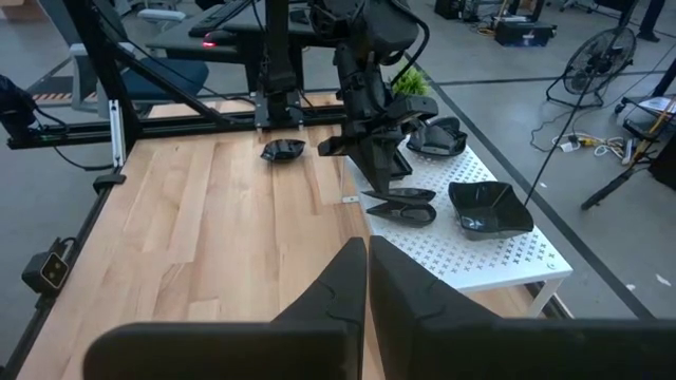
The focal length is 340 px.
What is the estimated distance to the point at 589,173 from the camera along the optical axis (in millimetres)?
2219

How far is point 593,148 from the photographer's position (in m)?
2.442

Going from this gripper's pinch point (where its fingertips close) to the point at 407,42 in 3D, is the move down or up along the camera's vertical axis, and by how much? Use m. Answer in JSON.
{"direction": "up", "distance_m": 0.185}

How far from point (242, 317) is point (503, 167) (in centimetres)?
219.2

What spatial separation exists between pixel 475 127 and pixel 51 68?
12.063ft

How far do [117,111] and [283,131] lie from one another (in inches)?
14.91

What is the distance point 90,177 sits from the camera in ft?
2.501

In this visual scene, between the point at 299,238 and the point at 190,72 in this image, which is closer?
the point at 299,238

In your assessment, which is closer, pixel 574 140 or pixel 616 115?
pixel 574 140

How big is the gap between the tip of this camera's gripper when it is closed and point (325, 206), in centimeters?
56.7

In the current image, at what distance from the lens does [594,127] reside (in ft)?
8.753

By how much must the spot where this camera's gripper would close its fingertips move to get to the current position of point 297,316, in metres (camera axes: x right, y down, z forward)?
(-0.017, 0.003, -0.051)

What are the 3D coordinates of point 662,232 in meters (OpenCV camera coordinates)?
(1.773, 0.221, 1.832)

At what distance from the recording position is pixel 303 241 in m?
0.606

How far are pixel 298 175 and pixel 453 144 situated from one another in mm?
335

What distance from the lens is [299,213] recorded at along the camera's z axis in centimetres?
65.9

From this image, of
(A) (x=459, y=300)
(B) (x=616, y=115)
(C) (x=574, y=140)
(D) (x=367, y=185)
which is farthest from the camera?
(B) (x=616, y=115)

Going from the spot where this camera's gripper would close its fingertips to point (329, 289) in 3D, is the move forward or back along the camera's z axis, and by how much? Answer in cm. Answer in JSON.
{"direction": "back", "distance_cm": 4.1}

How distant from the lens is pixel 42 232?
2.090 feet

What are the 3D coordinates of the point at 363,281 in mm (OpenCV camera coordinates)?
(6, 19, 73)

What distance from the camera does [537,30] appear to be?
385.2 centimetres

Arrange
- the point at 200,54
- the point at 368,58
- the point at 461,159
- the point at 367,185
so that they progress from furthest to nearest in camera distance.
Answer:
the point at 200,54
the point at 461,159
the point at 367,185
the point at 368,58

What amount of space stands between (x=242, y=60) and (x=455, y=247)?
1045 millimetres

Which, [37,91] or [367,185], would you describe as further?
[37,91]

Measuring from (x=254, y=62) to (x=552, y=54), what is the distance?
398.4 centimetres

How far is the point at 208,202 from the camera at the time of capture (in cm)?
67.8

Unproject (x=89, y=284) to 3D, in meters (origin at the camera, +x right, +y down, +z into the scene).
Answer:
(-0.389, 0.146, 0.534)
